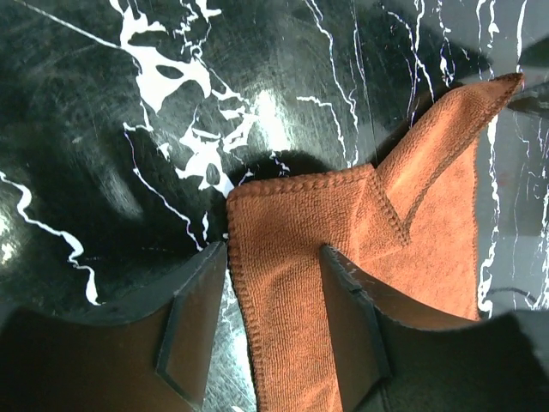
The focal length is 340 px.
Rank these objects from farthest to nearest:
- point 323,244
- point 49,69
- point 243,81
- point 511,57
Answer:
point 511,57 → point 323,244 → point 243,81 → point 49,69

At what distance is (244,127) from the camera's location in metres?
0.145

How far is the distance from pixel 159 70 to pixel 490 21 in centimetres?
22.3

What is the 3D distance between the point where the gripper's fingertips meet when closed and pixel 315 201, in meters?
0.031

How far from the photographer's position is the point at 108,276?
0.130 metres

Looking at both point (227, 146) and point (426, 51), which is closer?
point (227, 146)

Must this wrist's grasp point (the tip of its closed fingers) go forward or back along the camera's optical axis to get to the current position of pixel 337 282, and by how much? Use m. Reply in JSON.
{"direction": "back", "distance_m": 0.043}

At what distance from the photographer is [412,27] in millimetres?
184

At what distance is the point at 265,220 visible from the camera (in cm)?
15.3

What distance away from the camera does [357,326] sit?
0.081 meters

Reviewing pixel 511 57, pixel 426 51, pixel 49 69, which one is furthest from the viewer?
pixel 511 57

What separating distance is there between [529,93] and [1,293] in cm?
28.2

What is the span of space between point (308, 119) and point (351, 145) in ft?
0.107

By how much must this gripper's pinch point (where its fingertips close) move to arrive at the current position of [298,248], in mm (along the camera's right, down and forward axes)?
(13, 0, 12)

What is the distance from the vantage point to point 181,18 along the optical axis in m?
0.121

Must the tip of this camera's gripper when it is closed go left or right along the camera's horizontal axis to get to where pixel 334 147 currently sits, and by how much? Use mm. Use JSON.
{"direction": "right", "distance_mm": 33}

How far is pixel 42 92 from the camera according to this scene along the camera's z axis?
0.105m

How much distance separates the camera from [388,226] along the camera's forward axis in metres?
0.187

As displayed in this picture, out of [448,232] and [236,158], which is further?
[448,232]

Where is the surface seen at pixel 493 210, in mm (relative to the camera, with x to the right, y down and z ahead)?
(191, 1, 290)

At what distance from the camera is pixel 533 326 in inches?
1.28

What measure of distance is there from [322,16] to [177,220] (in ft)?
0.368

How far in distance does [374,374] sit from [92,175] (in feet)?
0.359

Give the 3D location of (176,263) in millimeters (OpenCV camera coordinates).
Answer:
(-43, 24, 144)

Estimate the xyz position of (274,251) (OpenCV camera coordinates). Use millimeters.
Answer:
(0, 20, 159)

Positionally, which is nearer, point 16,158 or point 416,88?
point 16,158

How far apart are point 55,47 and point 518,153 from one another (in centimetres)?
33.6
